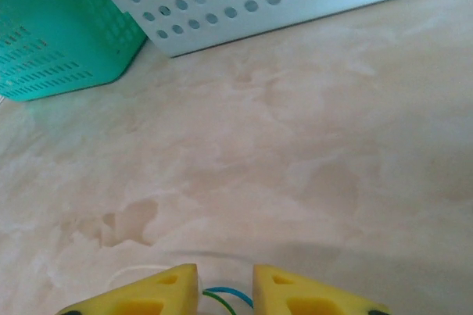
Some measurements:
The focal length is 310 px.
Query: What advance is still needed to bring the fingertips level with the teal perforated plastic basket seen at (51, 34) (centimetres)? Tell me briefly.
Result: 17.2 centimeters.
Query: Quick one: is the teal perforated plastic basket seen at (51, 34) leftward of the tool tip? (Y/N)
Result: Y
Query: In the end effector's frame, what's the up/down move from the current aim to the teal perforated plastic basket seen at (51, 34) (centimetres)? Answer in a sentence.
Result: Nudge it 6.0 centimeters up.
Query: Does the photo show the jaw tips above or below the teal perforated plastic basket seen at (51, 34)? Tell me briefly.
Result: In the photo, the jaw tips are below the teal perforated plastic basket seen at (51, 34).
